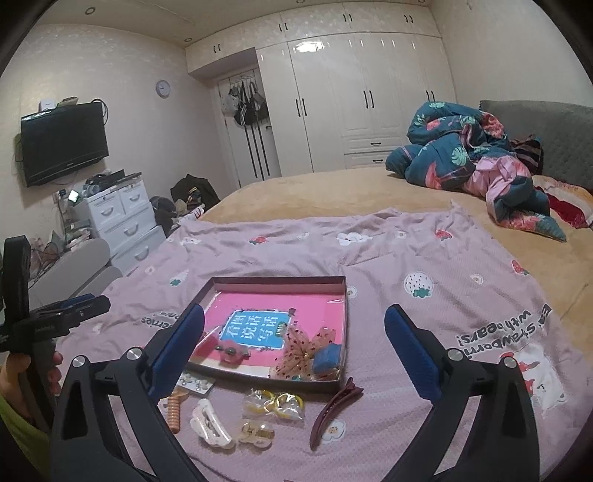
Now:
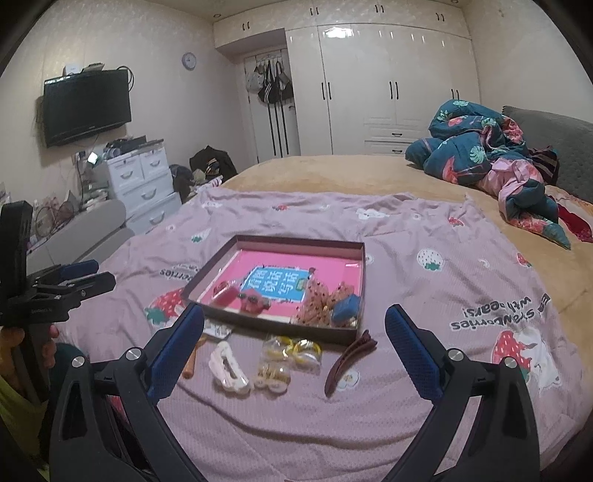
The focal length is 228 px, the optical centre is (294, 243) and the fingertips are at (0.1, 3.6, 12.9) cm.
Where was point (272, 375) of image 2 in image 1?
[254, 432]
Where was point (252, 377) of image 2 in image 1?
[235, 435]
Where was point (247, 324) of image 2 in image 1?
[228, 376]
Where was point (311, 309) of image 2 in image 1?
[290, 359]
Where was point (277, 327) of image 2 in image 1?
[257, 381]
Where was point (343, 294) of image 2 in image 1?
[323, 341]
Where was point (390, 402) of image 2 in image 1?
[379, 452]
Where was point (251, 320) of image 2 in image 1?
[231, 374]
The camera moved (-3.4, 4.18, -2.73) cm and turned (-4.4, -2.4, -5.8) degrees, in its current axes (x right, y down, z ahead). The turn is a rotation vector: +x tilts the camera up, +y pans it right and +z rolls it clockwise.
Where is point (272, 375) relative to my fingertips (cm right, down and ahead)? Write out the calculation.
Same point in image 1: (254, 432)
Lens distortion: too large to triangulate
Depth by eye ≈ 24.6 cm
Right of the camera ≈ -2.7 cm
Down from the camera ≈ 16.2 cm
Offset = (right, down, depth) - fingertips = (-2.7, 16.2, 24.6) - (0.1, 3.6, 12.9) = (-2.8, 12.6, 11.7) cm
If I closed now, would that point be between the fingertips? no
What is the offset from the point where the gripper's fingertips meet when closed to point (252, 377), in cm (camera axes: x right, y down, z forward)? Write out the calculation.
Same point in image 1: (235, 435)
Lens distortion: too large to triangulate
Depth by eye ≈ 25.7 cm
Right of the camera ≈ -5.5 cm
Down from the camera ≈ 17.5 cm
Offset = (right, down, depth) - fingertips = (-5.5, 17.5, 25.7) - (0.1, 3.6, 12.9) = (-5.6, 13.9, 12.8) cm
If I closed now, would that point be between the fingertips? no
